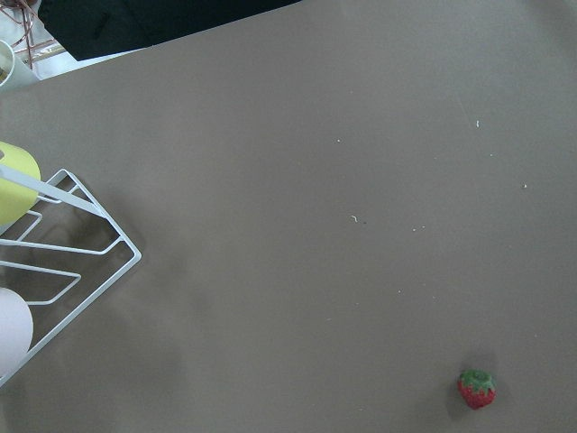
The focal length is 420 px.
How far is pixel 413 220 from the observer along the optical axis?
0.427 m

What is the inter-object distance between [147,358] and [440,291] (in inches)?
11.69

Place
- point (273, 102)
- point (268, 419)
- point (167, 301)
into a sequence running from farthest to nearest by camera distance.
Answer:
point (273, 102) > point (167, 301) > point (268, 419)

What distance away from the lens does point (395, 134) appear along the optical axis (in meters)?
0.447

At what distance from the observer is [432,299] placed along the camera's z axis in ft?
1.344

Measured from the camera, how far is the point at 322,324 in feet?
1.352

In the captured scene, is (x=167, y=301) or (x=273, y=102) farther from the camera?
(x=273, y=102)

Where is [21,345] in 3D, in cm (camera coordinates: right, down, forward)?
(-21.5, 10.2, 33.5)

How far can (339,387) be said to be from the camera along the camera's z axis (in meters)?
0.399

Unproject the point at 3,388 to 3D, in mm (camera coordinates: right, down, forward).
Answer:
(-289, 171, 421)

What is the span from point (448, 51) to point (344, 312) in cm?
30.6

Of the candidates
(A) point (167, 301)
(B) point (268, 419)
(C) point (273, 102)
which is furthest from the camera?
(C) point (273, 102)

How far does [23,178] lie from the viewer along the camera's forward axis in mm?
328

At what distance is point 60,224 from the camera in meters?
0.451

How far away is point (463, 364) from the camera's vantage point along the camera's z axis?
39.6 cm

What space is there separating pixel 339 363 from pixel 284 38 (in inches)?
14.10

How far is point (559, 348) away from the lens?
1.288 feet

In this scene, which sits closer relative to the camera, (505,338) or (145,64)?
(505,338)

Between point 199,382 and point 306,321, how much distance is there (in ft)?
0.392

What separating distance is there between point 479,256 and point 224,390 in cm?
28.1

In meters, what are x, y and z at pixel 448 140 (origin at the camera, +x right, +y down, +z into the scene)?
(0.168, -0.083, 0.442)

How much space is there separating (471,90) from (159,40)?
15.42 inches

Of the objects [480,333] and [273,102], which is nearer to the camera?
[480,333]
